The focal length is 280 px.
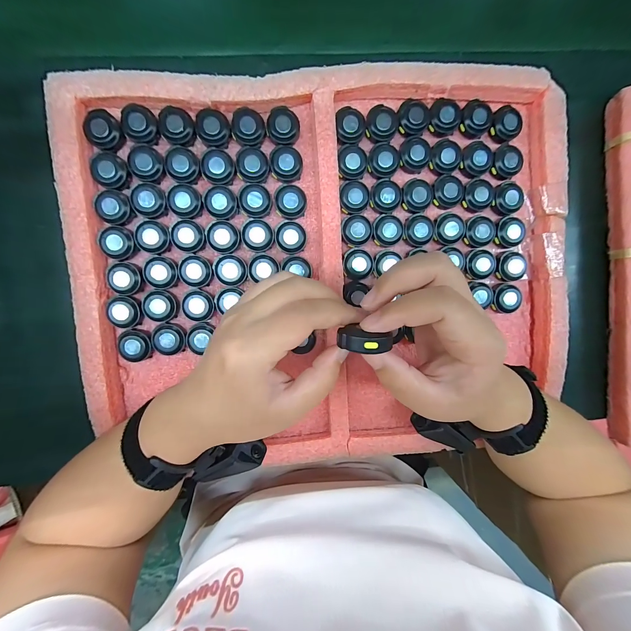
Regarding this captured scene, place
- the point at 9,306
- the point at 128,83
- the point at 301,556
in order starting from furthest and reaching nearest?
the point at 9,306
the point at 128,83
the point at 301,556

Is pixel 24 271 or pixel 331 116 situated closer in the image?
pixel 331 116

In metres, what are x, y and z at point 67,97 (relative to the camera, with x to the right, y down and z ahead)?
(-0.203, -0.179, 0.231)

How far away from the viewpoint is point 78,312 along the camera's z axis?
0.814ft

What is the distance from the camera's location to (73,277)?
0.244m

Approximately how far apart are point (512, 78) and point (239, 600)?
0.475 meters

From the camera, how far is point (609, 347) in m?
0.321

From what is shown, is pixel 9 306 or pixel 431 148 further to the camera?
pixel 9 306

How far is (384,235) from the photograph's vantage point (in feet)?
0.875

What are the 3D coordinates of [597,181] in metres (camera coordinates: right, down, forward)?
(0.314, -0.149, 0.313)

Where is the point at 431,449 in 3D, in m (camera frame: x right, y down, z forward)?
(0.119, 0.136, 0.287)

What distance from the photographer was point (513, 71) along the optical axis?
10.19 inches

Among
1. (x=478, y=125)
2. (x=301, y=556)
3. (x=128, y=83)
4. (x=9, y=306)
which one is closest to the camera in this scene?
(x=301, y=556)

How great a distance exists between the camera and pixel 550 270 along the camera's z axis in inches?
10.87

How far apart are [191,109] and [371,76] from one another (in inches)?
6.34

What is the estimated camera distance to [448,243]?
0.273 m

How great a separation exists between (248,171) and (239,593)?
32.1cm

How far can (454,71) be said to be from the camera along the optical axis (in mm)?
254

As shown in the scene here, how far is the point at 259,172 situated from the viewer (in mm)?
252

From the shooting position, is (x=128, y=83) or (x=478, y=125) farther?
(x=478, y=125)

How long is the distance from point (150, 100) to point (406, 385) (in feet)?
0.998

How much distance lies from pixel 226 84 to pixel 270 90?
36 mm

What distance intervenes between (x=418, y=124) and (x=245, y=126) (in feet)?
0.516
